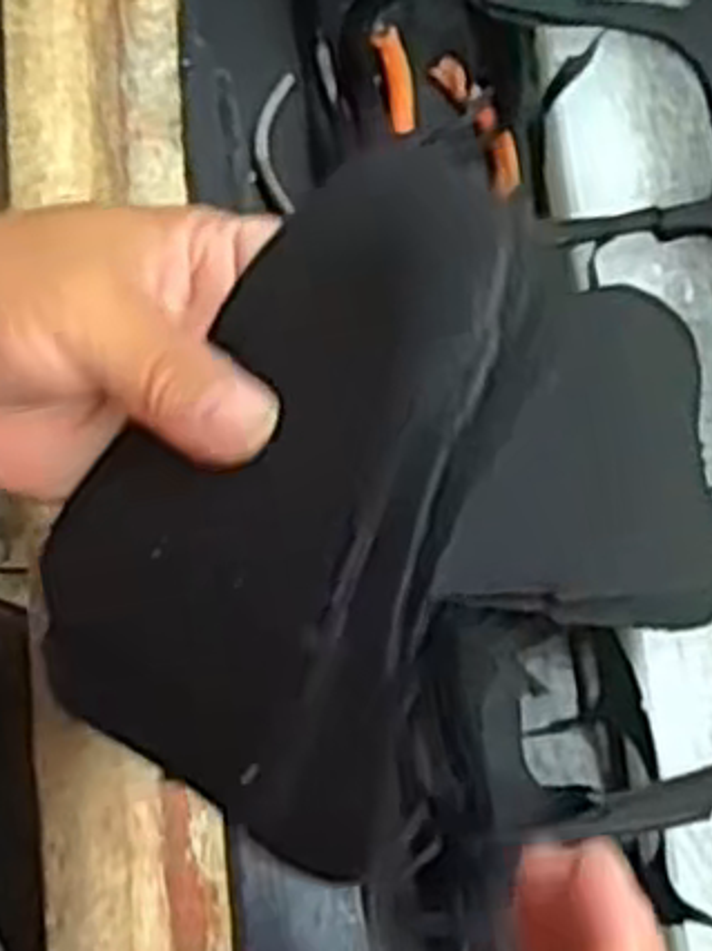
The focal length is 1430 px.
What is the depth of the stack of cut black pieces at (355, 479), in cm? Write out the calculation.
Edge pixels: (420, 146), (226, 816)
True size ≈ 16.0 cm
Size in the image = √((420 − 226)² + (816 − 146)²) = 698 px
Depth = focal length × true size ÷ size in the image = 1430 × 16.0 ÷ 698 = 32.8 cm
